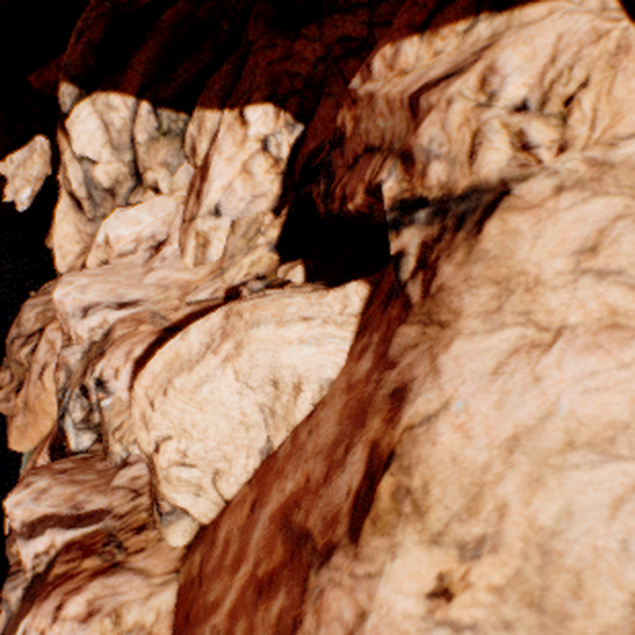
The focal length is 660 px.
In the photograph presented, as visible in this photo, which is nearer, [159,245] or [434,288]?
[434,288]

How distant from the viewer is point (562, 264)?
5.14 meters

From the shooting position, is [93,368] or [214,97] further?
[214,97]

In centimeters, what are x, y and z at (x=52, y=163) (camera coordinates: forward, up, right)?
(2225, 505, -894)

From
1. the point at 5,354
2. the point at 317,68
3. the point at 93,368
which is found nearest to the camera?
the point at 93,368

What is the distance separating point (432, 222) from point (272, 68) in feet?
23.3

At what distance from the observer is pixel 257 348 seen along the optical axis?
6.17 metres

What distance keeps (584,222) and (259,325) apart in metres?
2.85

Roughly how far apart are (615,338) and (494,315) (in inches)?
31.9

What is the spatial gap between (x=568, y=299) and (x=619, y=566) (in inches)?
73.9

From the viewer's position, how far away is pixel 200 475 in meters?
6.51

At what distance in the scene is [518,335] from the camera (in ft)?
15.9

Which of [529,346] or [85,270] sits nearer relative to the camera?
[529,346]

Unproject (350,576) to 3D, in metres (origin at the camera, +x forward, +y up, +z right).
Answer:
(4.25, -1.75, 0.22)

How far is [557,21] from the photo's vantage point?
264 inches

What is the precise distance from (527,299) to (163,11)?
1156 cm

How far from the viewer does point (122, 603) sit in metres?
6.27

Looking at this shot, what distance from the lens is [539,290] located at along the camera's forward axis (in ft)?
16.5

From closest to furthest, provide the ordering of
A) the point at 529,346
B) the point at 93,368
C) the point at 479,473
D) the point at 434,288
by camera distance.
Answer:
the point at 479,473 < the point at 529,346 < the point at 434,288 < the point at 93,368

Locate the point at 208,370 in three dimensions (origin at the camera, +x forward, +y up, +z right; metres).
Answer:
(6.31, -0.54, -1.07)

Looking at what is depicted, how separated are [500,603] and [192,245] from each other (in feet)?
30.2

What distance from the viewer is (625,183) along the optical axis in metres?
5.45

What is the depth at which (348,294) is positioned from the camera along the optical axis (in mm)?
6819
